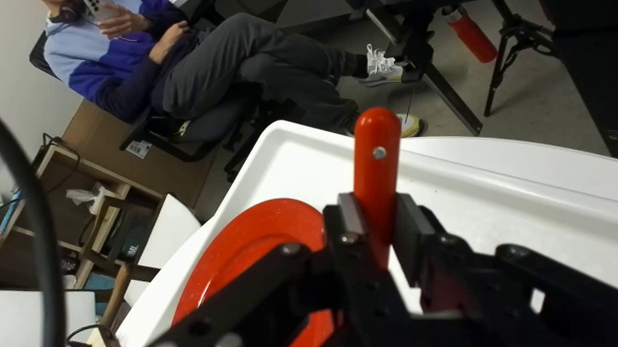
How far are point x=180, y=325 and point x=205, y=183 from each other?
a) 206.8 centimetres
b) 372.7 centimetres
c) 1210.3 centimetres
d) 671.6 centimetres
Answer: a
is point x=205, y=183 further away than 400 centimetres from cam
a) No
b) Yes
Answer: a
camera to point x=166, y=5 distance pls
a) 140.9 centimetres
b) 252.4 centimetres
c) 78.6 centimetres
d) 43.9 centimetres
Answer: a
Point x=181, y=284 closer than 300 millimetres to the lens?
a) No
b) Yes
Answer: a
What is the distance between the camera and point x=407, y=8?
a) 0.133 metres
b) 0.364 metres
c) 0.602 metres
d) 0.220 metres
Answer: b
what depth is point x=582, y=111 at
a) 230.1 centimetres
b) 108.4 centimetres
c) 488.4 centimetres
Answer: b
